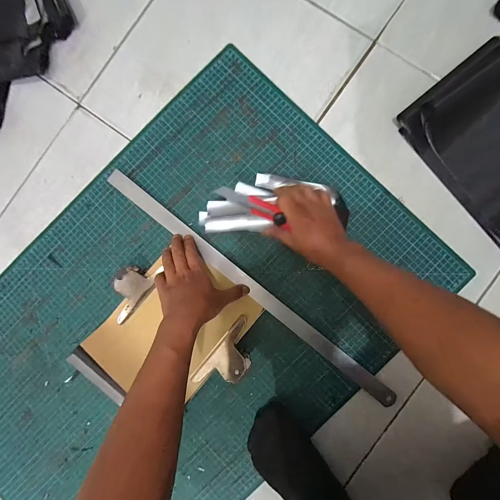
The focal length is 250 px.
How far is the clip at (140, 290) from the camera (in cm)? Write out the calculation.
Endpoints: (163, 266), (117, 319)
Physical size ~ 12.4 cm
Apparent size = sqrt((163 - 117)**2 + (319 - 266)**2) = 70 px
Distance from the camera = focal length * physical size / apparent size = 250 * 12.4 / 70 = 44.3 cm
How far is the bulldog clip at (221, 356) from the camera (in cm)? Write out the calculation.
Endpoints: (245, 317), (191, 382)
Physical size ~ 14.3 cm
Apparent size = sqrt((245 - 191)**2 + (382 - 317)**2) = 85 px
Distance from the camera = focal length * physical size / apparent size = 250 * 14.3 / 85 = 42.1 cm
